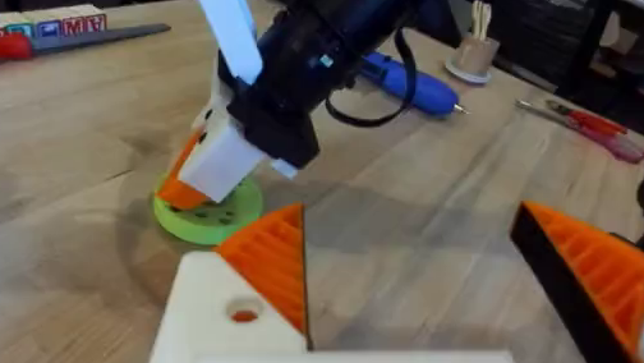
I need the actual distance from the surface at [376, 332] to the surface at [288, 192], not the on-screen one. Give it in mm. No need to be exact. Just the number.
159

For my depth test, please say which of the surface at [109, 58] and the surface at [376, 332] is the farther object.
surface at [109, 58]

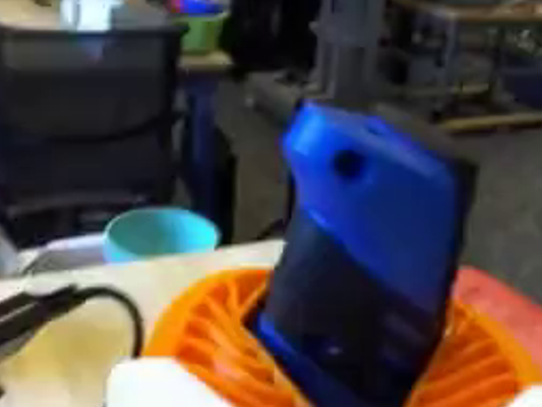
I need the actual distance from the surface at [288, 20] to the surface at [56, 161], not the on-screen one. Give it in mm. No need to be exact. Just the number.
3059

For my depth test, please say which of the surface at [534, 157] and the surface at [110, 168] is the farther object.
surface at [534, 157]

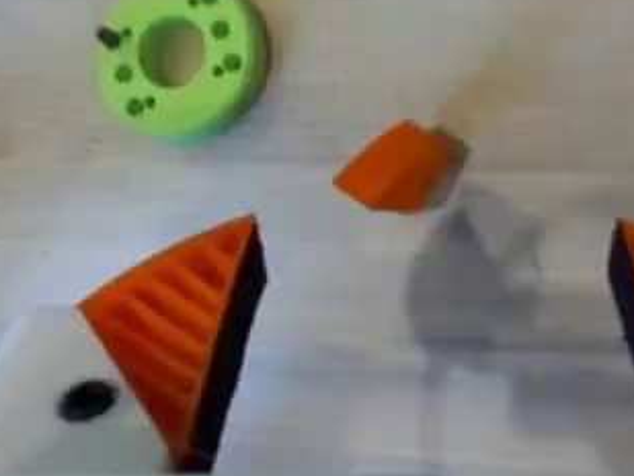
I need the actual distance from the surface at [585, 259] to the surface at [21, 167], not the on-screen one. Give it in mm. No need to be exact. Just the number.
312

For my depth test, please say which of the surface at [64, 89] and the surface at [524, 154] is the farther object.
surface at [64, 89]

